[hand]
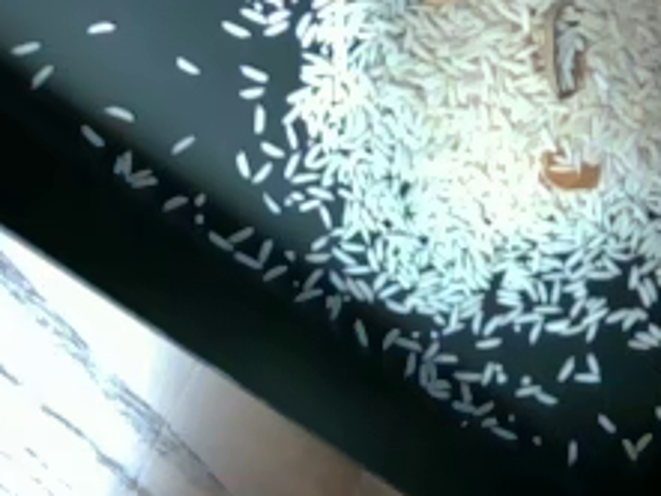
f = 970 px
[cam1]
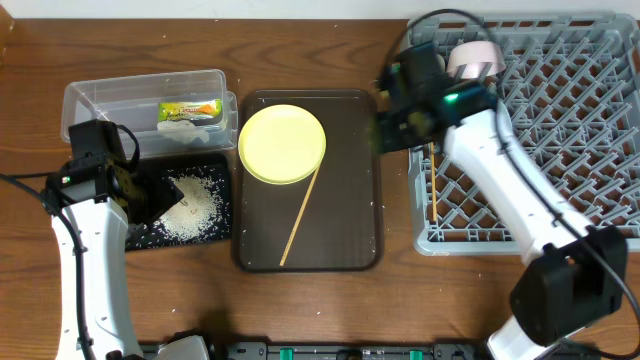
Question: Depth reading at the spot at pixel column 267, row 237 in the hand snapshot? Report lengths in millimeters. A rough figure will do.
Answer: approximately 235 mm

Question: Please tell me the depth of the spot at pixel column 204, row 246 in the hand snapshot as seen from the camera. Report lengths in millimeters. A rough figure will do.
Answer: approximately 235 mm

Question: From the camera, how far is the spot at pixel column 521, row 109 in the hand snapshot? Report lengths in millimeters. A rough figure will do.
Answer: approximately 223 mm

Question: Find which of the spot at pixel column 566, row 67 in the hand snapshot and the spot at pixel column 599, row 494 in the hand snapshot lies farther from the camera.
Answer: the spot at pixel column 599, row 494 in the hand snapshot

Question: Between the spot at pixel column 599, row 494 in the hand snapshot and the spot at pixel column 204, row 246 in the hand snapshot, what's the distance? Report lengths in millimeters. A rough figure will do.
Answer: approximately 121 mm

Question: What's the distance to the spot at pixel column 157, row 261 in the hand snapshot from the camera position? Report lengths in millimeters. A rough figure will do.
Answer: approximately 225 mm

